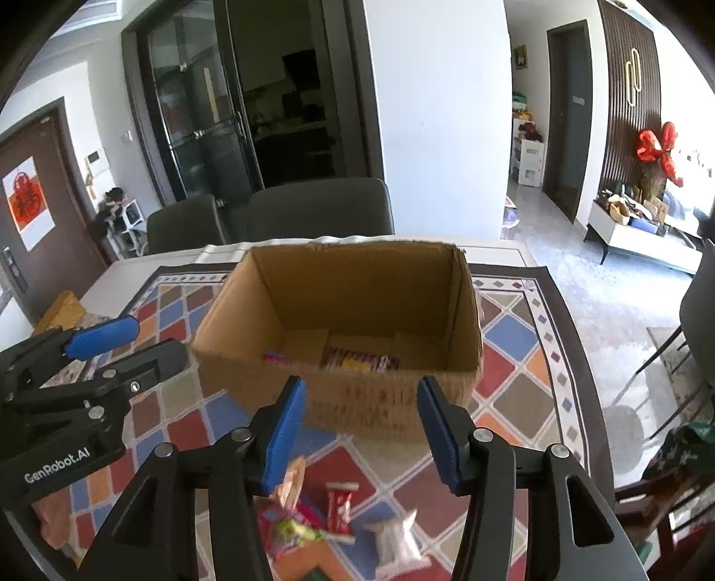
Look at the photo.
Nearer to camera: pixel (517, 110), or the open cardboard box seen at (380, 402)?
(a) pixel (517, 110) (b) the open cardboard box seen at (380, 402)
b

